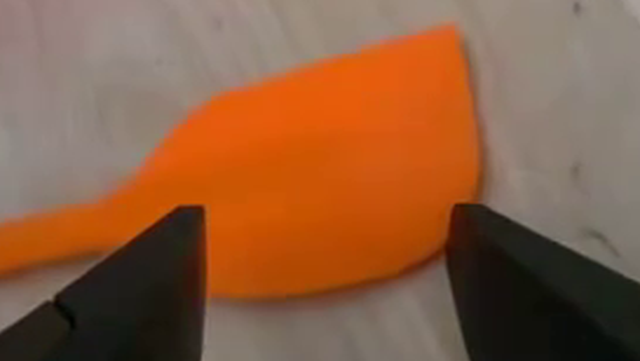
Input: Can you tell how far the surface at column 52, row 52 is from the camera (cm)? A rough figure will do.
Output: 17 centimetres.
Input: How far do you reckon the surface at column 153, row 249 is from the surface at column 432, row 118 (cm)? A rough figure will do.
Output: 5 centimetres.
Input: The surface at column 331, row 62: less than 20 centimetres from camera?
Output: Yep.
